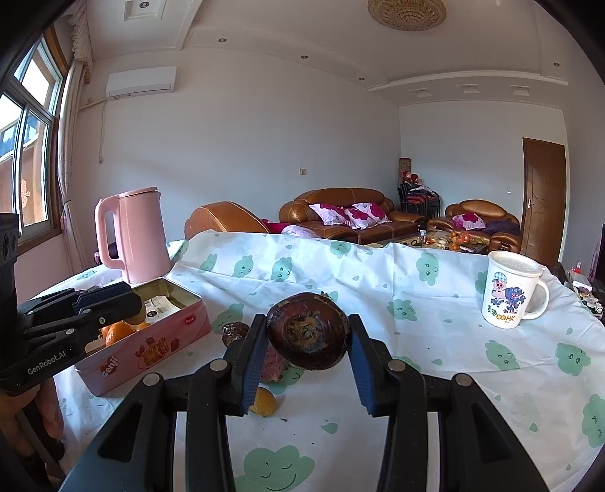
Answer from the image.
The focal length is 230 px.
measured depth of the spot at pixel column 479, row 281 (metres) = 0.3
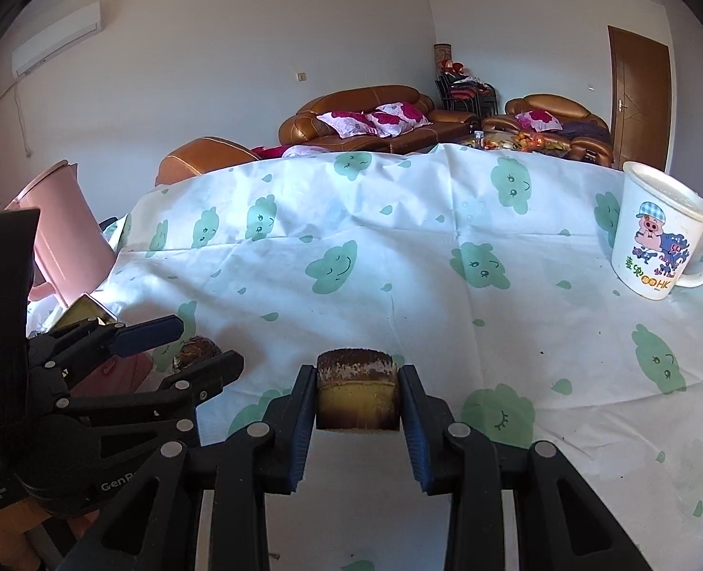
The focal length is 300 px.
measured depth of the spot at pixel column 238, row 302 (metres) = 0.2
